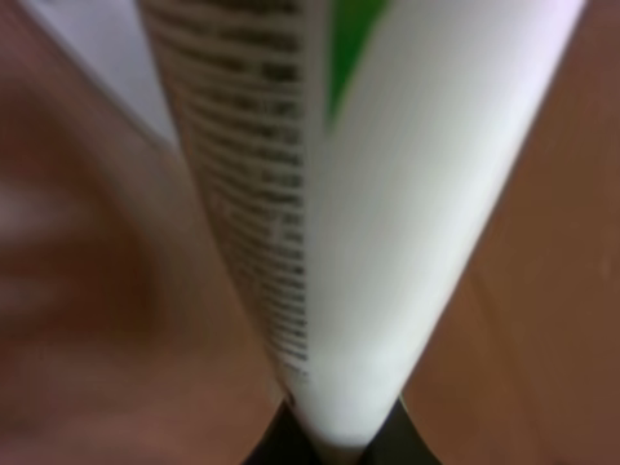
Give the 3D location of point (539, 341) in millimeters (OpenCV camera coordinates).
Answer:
(234, 111, 408)

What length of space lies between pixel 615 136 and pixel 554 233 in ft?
0.31

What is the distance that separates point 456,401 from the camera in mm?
372

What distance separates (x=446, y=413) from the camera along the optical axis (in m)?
0.36

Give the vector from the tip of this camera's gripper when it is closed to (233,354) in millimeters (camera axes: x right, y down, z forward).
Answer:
(-46, 29, 127)

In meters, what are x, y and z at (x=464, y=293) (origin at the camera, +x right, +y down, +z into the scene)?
(0.138, 0.055, 0.363)

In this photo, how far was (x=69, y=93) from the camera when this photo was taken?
16.5 cm

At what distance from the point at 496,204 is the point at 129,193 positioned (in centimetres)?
26.0

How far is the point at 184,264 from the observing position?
201 mm

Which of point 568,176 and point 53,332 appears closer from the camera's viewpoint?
point 53,332

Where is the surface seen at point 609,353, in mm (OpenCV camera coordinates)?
(268, 108, 354)

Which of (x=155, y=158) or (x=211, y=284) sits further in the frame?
(x=211, y=284)

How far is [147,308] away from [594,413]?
1.589ft

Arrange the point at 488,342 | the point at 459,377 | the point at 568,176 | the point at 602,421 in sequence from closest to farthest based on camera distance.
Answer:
the point at 568,176
the point at 459,377
the point at 488,342
the point at 602,421

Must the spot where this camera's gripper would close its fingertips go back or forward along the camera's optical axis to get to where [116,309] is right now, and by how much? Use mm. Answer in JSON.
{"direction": "forward", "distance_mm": 89}

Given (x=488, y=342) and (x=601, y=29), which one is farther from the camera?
(x=488, y=342)

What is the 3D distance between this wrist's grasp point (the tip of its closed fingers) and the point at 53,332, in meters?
0.13

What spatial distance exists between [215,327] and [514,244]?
0.825 ft

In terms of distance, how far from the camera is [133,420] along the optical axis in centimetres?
19.3

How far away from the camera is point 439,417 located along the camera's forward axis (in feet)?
1.17

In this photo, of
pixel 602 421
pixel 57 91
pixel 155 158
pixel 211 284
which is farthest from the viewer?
pixel 602 421

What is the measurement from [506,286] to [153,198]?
324 millimetres

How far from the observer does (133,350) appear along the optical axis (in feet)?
0.62

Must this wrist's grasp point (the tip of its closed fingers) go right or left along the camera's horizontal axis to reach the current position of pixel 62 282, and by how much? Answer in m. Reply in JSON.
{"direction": "left", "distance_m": 0.103}

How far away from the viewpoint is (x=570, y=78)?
21.7 cm

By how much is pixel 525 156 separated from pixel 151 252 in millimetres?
236

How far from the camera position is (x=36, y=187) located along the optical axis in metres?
0.16
